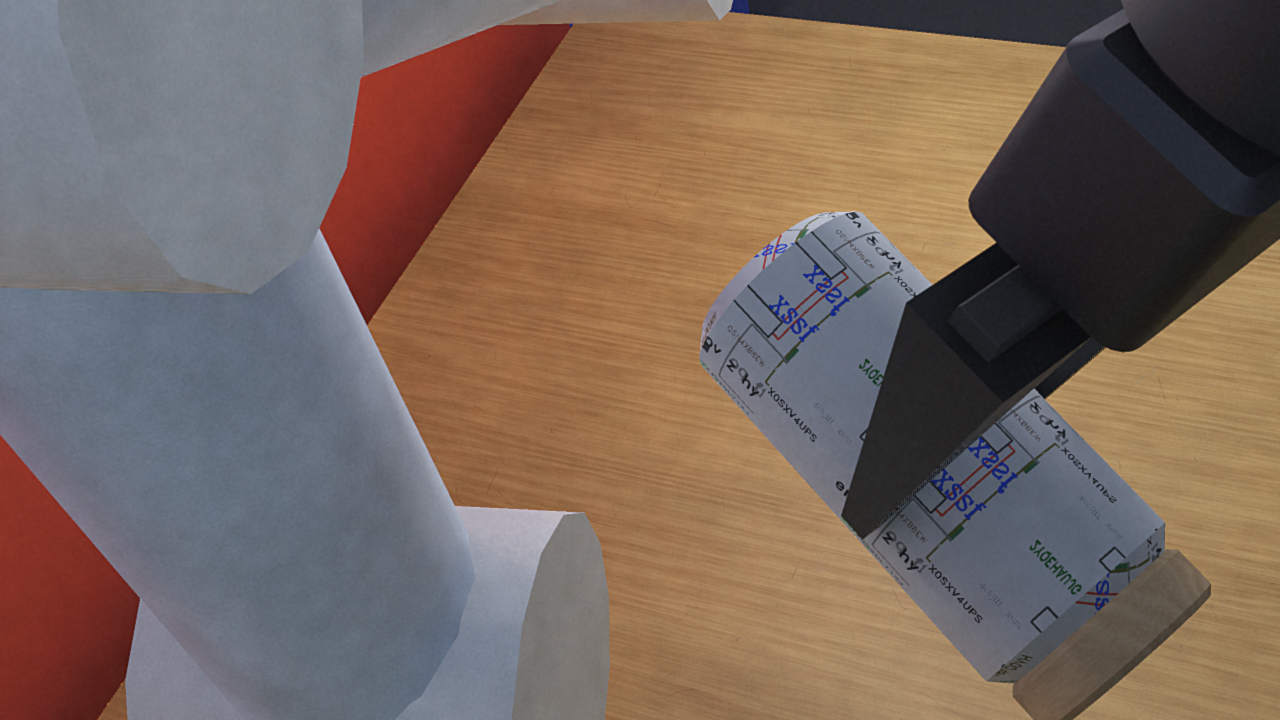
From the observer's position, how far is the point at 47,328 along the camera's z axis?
29.1 centimetres

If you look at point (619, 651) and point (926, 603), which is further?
point (619, 651)

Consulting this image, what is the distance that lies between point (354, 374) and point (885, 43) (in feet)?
2.172

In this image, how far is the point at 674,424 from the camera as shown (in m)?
0.771

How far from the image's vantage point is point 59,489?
34.4 cm

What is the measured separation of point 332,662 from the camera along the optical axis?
1.321 ft

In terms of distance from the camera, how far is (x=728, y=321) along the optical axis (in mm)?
412

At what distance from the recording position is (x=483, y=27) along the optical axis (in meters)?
0.483

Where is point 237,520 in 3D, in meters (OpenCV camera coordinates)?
(-0.089, 0.035, 0.349)

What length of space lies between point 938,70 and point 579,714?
0.554 metres

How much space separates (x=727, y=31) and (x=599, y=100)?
0.319ft

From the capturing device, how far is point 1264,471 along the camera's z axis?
0.700 metres

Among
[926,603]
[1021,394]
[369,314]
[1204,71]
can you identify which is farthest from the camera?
[369,314]

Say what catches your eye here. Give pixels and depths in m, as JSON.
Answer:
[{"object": "jar", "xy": [989, 524], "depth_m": 0.383}]

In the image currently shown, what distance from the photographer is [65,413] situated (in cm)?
31.2

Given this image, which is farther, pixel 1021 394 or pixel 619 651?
pixel 619 651

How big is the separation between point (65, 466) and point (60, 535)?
398 mm

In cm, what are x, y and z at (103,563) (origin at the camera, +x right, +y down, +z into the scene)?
(-24.7, 9.4, 73.0)
